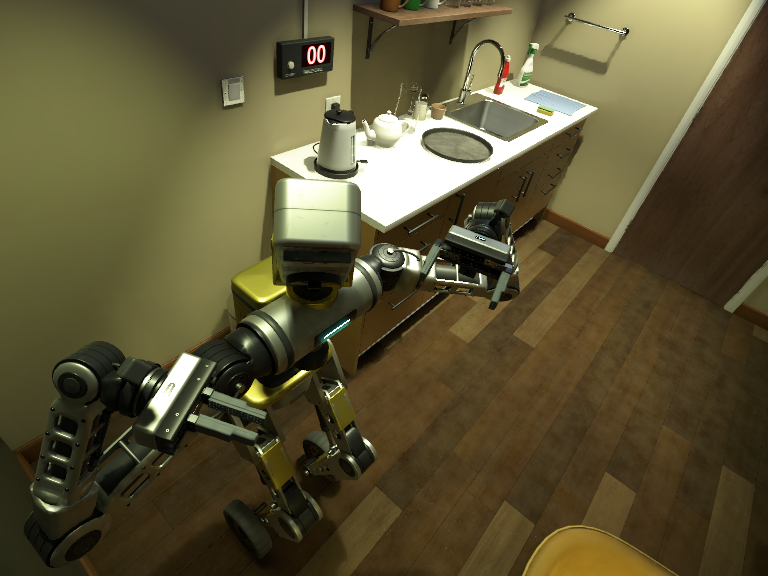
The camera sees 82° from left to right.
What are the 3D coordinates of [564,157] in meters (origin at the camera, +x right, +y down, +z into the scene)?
(1.259, -0.910, 3.062)

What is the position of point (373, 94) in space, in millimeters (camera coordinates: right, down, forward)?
(-50, -913, 2071)

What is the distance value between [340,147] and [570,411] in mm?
1662

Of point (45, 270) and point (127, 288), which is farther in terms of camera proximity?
point (127, 288)

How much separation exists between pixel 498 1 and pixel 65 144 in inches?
91.50

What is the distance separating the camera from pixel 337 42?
1.744 m

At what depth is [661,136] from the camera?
279.1 centimetres

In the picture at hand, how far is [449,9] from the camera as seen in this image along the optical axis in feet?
6.253

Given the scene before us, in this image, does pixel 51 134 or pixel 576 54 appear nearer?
pixel 51 134

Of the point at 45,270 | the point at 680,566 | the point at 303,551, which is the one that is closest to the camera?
the point at 45,270

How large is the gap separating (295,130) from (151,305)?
90.7cm

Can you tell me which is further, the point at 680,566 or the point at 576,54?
the point at 576,54

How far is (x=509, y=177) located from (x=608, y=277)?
48.82 inches

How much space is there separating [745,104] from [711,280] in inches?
44.05

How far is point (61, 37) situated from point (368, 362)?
5.503ft

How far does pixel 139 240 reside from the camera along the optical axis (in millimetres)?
1530

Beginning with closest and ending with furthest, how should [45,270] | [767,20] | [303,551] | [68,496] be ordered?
[68,496], [45,270], [303,551], [767,20]

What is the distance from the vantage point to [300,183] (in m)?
0.591

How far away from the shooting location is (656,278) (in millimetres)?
3147

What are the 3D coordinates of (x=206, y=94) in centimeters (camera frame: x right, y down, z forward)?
(-58.2, -63.5, 144.0)

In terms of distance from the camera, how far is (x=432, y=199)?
1712 millimetres

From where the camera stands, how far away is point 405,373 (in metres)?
2.208

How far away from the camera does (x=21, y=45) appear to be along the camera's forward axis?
1030mm
